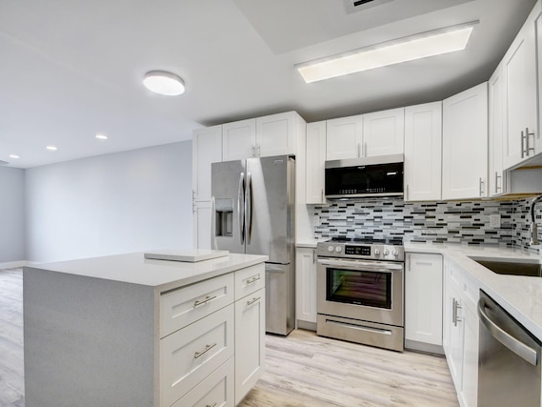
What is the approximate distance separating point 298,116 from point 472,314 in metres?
2.32

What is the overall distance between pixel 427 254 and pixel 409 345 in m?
0.87

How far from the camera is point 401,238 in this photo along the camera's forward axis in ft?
9.87

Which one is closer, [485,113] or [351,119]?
[485,113]

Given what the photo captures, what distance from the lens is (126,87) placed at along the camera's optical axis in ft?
8.30

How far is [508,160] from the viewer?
1821mm

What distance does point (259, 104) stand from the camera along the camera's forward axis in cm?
292

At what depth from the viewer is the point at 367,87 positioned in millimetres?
2528

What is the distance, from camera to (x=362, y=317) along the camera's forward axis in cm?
261

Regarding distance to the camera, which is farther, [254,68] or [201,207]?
[201,207]

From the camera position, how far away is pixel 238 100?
2829 mm

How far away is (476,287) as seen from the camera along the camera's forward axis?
4.58ft

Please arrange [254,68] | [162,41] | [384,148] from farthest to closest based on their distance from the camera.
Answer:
[384,148] > [254,68] > [162,41]

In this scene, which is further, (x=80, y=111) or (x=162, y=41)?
(x=80, y=111)

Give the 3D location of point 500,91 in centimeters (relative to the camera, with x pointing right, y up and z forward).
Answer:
(162, 79, 193)

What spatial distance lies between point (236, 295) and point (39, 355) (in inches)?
41.2

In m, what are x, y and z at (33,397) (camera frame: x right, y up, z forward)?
(-1.25, -1.03, 1.42)

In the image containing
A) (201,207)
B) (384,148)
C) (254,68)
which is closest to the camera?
(254,68)

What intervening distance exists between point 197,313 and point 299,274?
1778 millimetres

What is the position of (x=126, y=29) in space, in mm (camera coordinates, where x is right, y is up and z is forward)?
(-919, 1105, 1712)

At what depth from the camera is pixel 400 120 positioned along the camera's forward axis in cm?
273

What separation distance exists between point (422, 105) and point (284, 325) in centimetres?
259

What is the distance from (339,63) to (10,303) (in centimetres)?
521
